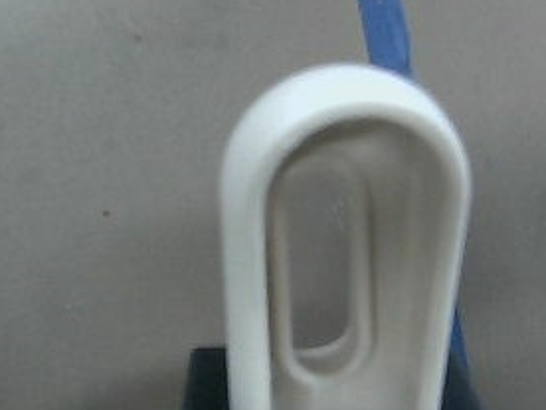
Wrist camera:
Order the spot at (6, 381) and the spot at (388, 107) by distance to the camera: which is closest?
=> The spot at (388, 107).
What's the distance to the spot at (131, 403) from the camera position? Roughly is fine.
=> About 217 mm.
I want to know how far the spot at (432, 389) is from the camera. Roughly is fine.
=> About 136 mm.
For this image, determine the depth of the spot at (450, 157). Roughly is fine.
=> About 128 mm.
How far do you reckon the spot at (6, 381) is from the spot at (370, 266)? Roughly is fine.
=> About 108 mm.
